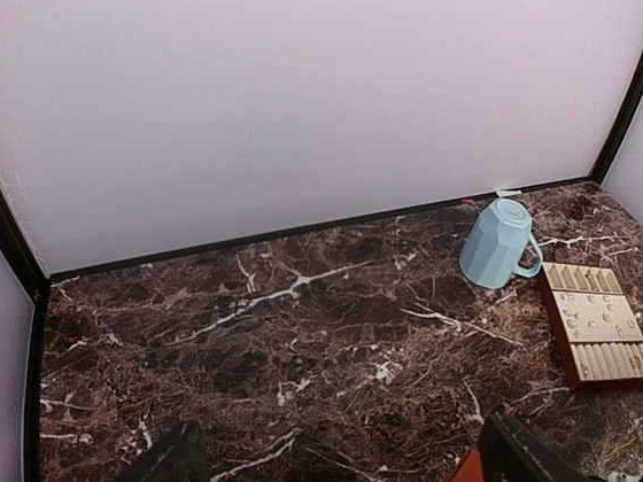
[INFO] TCP lateral offset to the blue mug: 8.0 inches right.
[INFO] fingertip advance needed to reach the blue mug: 14.5 inches.
